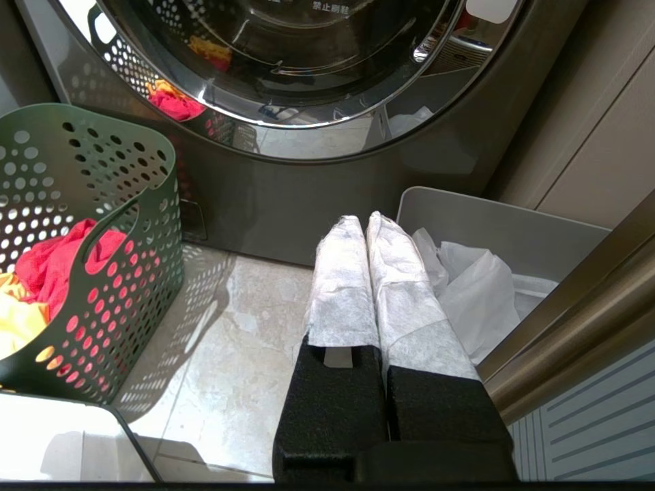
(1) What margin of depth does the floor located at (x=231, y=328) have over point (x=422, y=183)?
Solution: 5.4 inches
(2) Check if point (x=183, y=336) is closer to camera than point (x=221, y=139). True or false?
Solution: false
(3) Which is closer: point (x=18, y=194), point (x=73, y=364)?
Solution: point (x=73, y=364)
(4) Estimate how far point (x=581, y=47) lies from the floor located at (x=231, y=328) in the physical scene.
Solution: 26.3 inches
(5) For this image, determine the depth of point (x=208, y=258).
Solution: 35.0 inches
